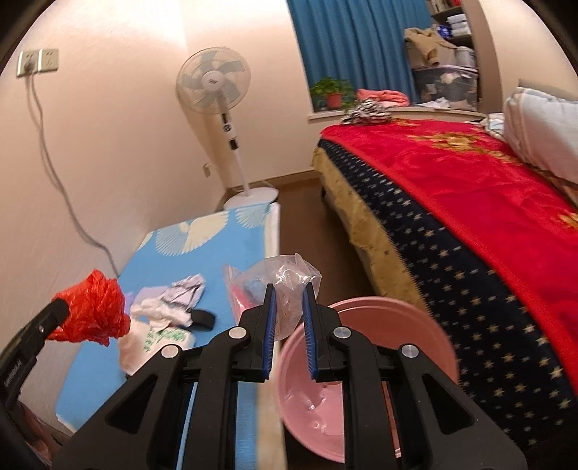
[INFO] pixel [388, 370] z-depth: 62mm.
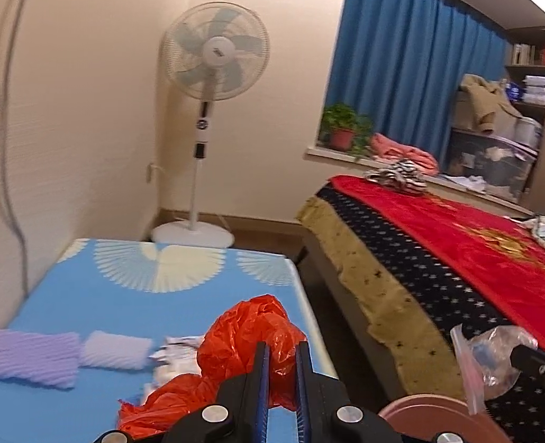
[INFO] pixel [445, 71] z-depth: 2194mm.
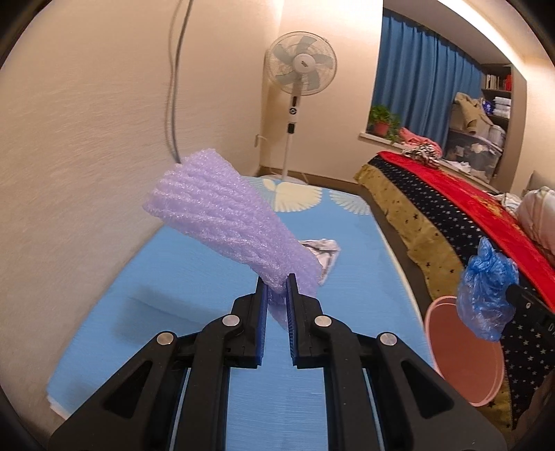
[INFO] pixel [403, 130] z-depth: 1714mm.
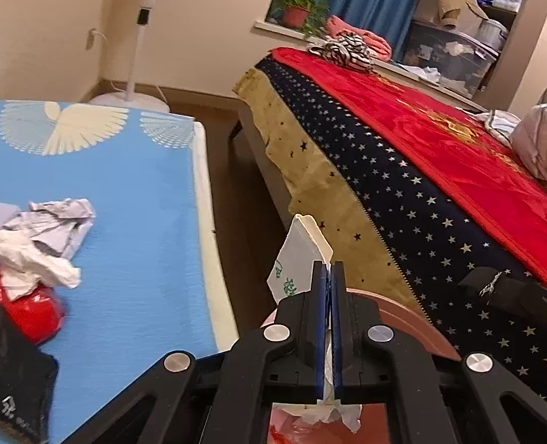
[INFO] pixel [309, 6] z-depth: 1516mm.
